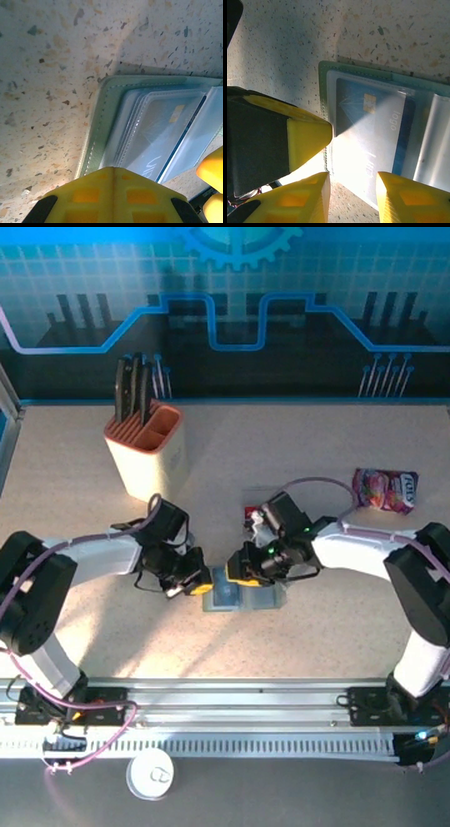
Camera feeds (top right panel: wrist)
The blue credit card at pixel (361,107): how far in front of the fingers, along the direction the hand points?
Approx. 0.038 m.
